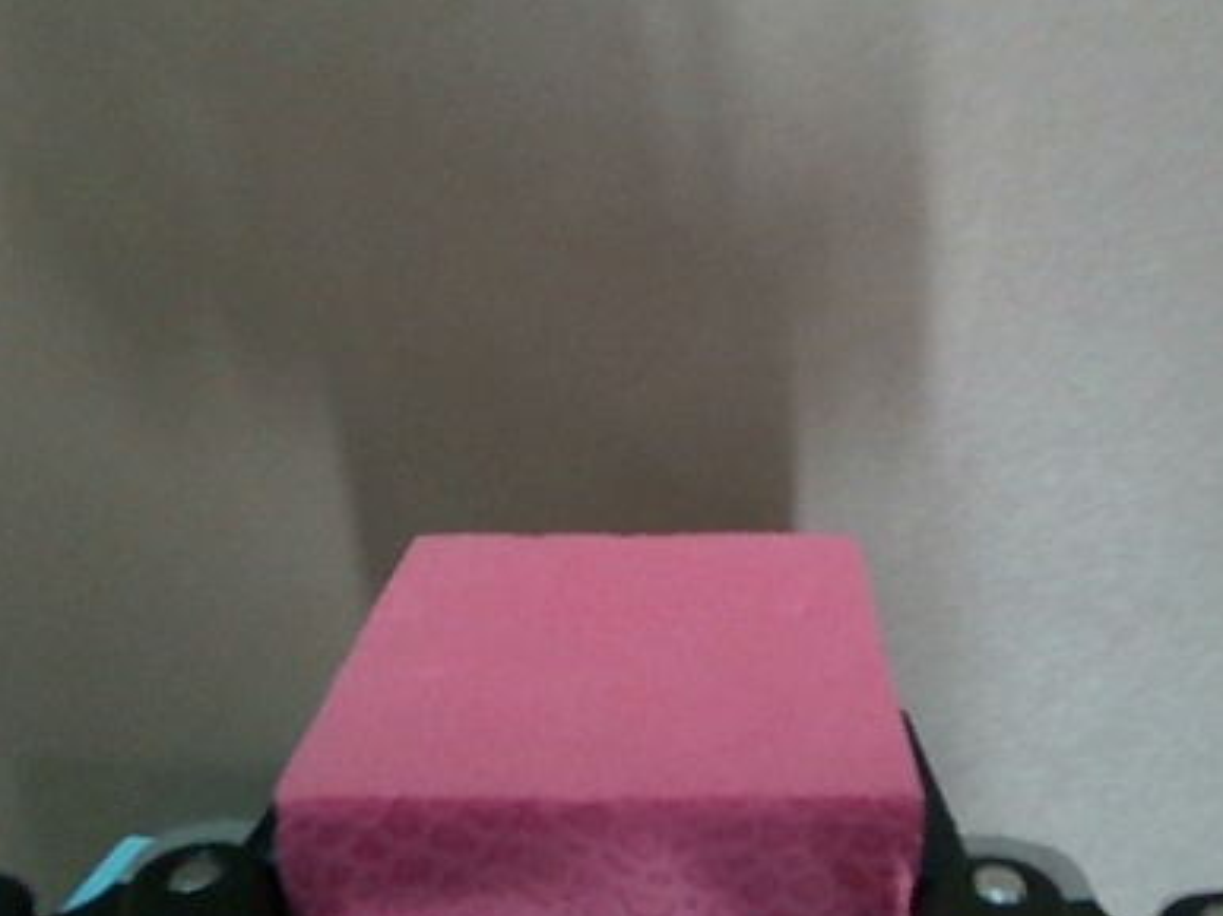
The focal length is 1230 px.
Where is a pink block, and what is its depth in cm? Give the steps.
Position in the image: (603, 800)
Edges: (280, 811), (920, 811)
Apparent size = 920 - 280 = 640 px
True size ~ 5.8 cm
Distance from the camera = focal length * true size / apparent size = 1230 * 5.8 / 640 = 11.1 cm
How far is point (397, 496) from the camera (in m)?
0.206
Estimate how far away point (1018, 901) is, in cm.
11.1
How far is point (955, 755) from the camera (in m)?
0.208
